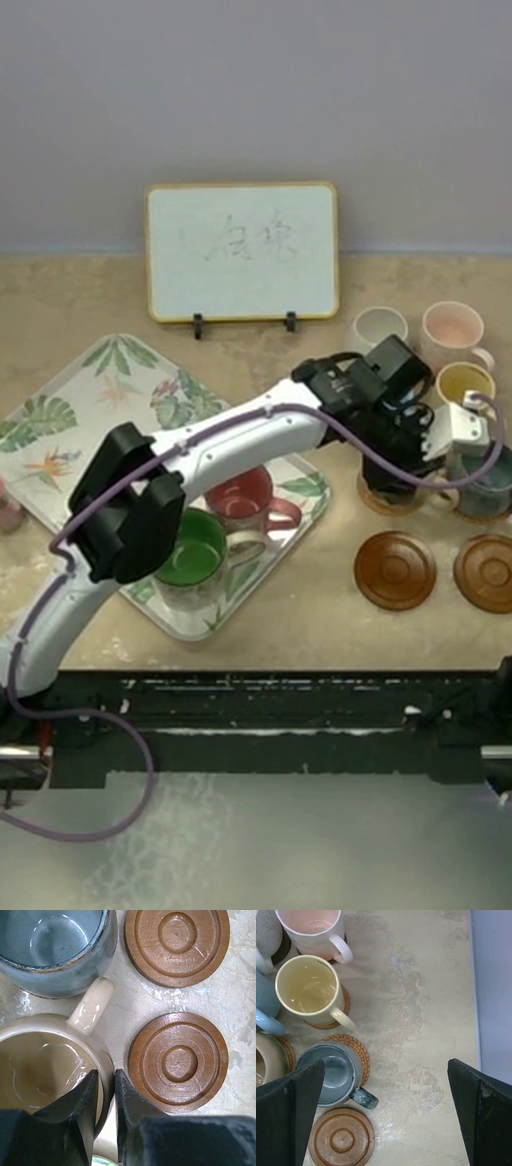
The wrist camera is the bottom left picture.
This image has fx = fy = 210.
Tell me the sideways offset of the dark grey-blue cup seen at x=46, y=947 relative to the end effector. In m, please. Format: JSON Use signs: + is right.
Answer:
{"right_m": -0.06}
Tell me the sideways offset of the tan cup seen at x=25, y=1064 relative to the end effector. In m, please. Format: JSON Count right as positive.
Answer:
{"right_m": -0.07}
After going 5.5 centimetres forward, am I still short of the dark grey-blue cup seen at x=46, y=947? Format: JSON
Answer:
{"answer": true}
